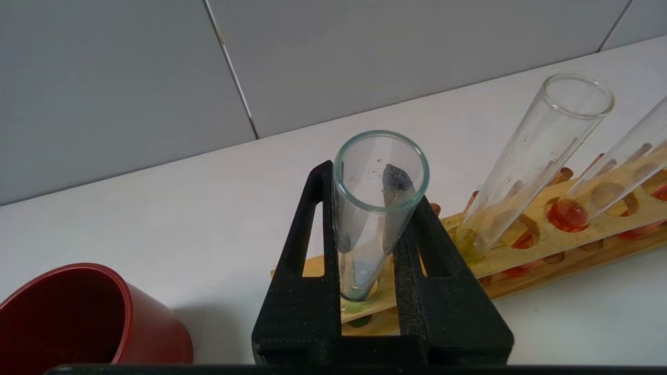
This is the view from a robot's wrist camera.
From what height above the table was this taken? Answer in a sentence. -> The camera is at 26.0cm.
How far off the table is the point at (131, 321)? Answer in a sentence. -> Its height is 9.3cm.
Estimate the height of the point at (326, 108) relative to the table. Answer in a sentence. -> Its height is 2.0cm.
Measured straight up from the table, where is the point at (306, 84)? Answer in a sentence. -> It's 5.5cm up.
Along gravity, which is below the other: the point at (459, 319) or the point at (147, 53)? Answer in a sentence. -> It's the point at (147, 53).
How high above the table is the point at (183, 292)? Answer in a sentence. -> It's 0.0cm up.
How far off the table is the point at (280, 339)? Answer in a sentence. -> It's 18.7cm up.
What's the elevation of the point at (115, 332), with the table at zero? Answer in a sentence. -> It's 2.1cm up.
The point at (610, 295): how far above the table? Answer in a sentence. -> It's 0.0cm up.
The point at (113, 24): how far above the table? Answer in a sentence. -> Its height is 14.7cm.
